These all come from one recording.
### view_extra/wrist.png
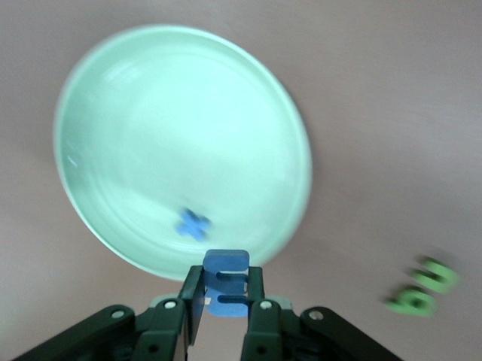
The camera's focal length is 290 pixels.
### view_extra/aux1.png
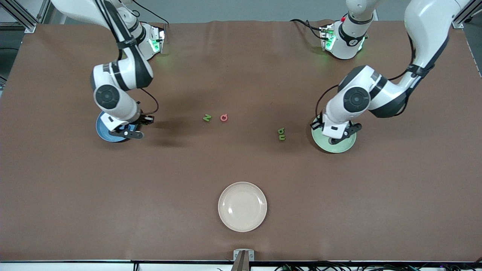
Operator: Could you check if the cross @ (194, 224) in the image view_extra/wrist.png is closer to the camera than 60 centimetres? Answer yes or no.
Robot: yes
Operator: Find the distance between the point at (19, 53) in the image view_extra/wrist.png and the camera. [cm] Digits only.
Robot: 24.1
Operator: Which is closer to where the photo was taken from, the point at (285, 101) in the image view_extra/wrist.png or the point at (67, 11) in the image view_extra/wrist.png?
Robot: point at (285, 101) in the image view_extra/wrist.png
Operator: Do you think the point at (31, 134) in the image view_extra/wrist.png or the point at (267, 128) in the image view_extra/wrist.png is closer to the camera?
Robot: point at (267, 128) in the image view_extra/wrist.png
